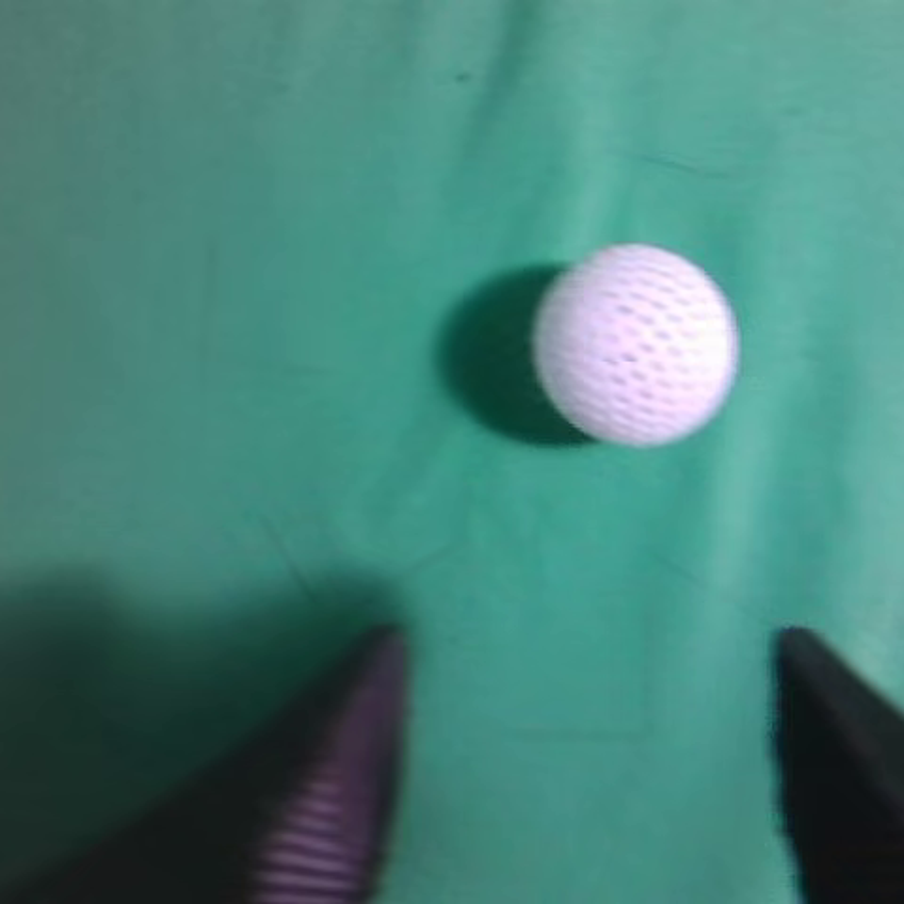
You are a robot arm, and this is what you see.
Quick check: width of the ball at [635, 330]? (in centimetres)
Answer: 4
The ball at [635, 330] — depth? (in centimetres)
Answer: 18
